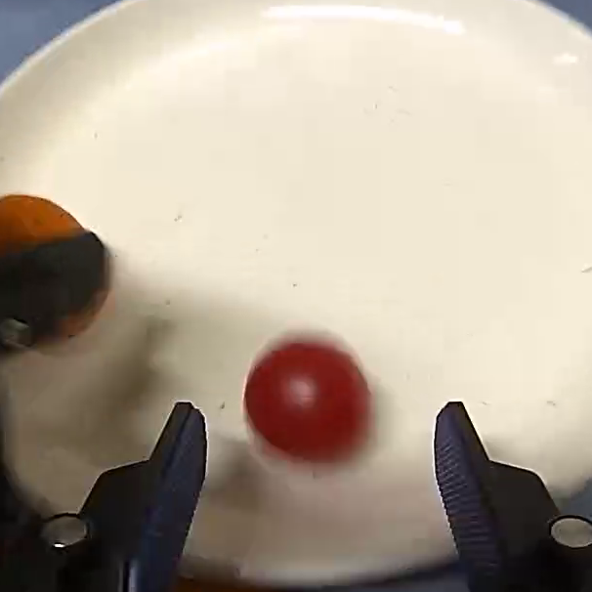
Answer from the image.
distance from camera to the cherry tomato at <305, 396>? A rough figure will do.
13 centimetres
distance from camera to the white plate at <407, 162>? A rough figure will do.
21 centimetres
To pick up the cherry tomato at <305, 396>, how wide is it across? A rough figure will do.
3 centimetres
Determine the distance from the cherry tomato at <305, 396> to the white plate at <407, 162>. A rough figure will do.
11 centimetres
